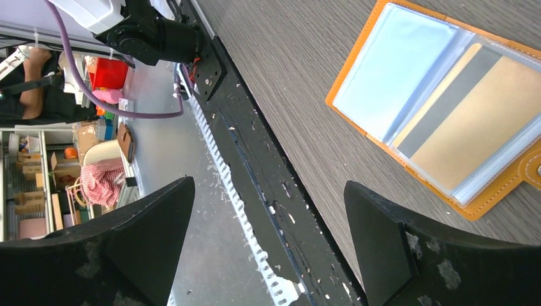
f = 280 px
1. Sideways distance, fingertips to the tan credit card at pixel 481,105 (mm)? Roughly is fine.
right 137 mm
2. State the distance between the gripper fingertips and the card holder at pixel 436,88. Report lengths in mm. Roughly is fine.
about 142 mm
3. Along the direction of approach, how far does the tan credit card at pixel 481,105 lie ahead of the tips (mm)? Roughly is fine.
about 53 mm
